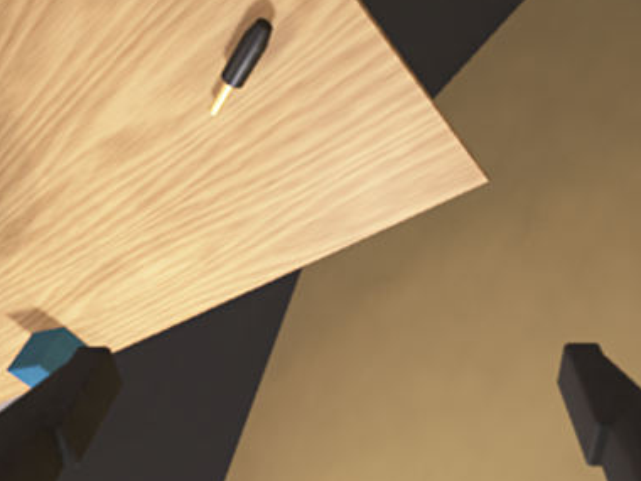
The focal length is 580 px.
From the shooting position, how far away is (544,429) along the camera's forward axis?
415mm

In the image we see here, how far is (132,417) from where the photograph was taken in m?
2.668

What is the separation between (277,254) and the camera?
0.286 metres

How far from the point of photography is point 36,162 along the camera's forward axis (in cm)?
28.3

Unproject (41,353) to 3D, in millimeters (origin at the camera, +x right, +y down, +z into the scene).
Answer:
(-172, 71, 372)

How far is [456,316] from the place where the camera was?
62.6 cm

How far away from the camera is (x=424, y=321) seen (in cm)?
68.8

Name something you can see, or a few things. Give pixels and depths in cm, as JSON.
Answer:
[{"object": "plug", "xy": [243, 61], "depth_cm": 20.7}, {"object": "cube", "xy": [44, 355], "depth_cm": 36.9}]

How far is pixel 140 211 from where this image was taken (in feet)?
0.949

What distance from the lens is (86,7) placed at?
0.719 feet

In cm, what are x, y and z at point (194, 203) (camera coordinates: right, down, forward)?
(-5.7, -1.6, 27.6)
